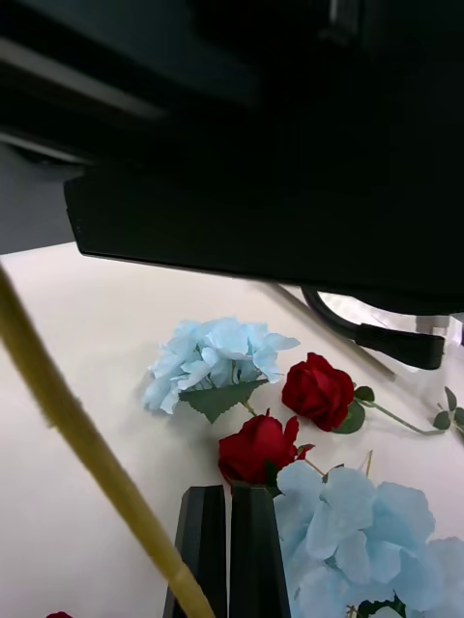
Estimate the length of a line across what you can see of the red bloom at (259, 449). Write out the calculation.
True size ≈ 8.8 cm
Edges: (223, 473), (298, 424)
Apparent size = sqrt((298 - 223)^2 + (473 - 424)^2) = 90 px
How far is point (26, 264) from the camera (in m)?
0.472
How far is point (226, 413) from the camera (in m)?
0.429
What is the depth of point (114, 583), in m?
0.262
